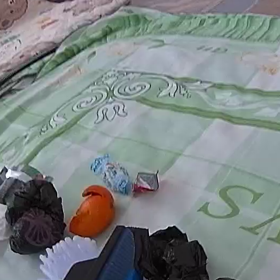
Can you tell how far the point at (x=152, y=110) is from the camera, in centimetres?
52.8
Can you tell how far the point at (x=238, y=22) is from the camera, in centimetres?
75.5
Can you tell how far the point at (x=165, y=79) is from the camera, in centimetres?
60.1
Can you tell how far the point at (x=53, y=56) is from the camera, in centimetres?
88.4
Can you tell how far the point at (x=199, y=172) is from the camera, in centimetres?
37.7
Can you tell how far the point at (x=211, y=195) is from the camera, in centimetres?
34.4
